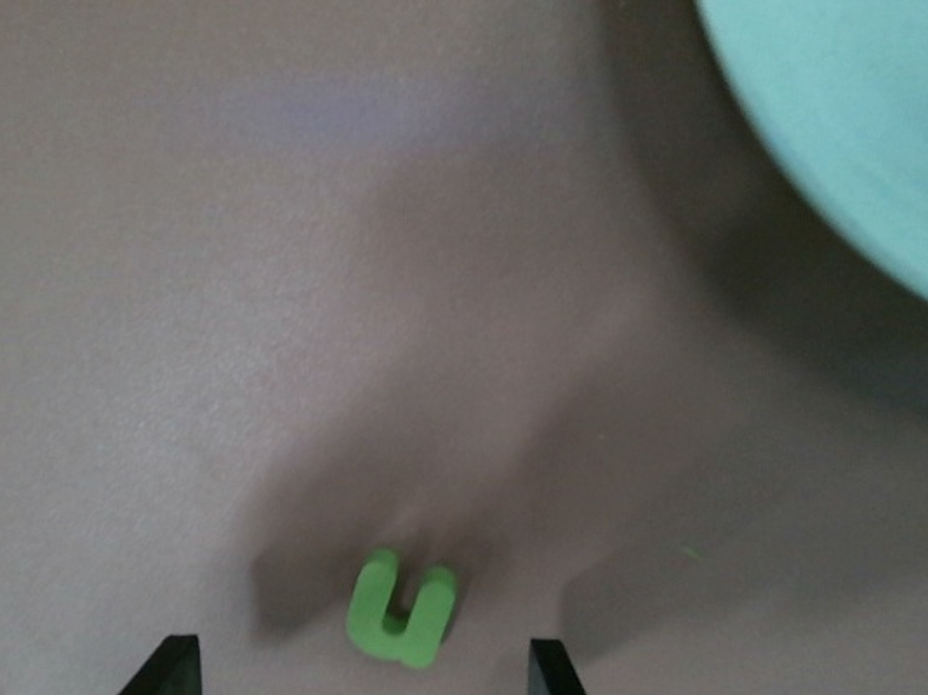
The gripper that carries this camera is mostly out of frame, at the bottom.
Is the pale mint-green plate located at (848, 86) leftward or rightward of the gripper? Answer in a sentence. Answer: Compared with the jaws, the pale mint-green plate located at (848, 86) is off to the right.
